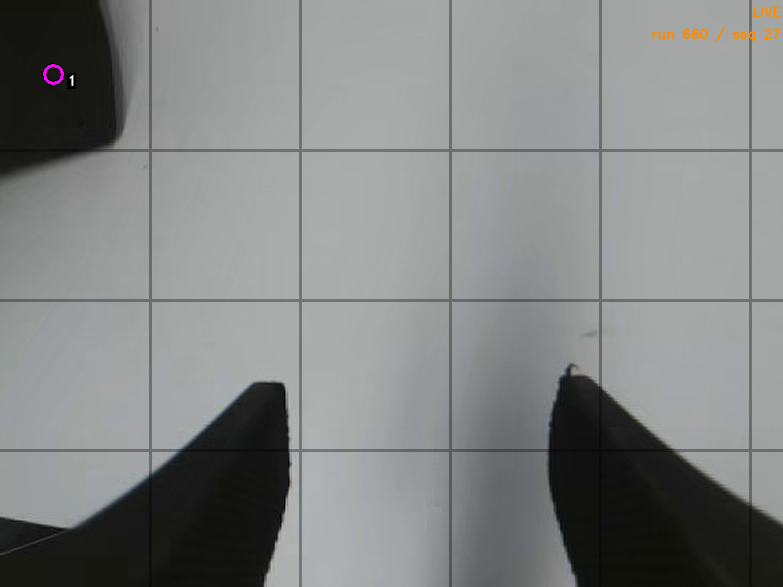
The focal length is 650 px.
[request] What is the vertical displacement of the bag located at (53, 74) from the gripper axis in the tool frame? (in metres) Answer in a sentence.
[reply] In the tool frame, the up-or-down offset from the tool line to the bag located at (53, 74) is 0.036 metres up.
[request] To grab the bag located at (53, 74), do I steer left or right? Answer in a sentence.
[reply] Aligning the TCP with the bag located at (53, 74) requires a shift to the left.
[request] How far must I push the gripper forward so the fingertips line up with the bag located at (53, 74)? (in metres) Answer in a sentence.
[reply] In the pointing direction, the distance still to close between the jaws and the bag located at (53, 74) is 0.270 metres.
